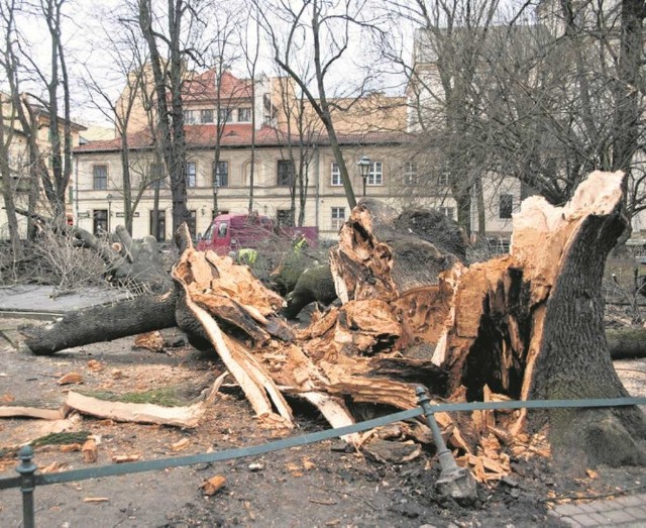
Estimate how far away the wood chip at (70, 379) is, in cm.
566.4
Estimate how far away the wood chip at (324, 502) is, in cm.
306.2
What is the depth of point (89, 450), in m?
3.51
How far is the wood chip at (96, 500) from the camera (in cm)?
299.5
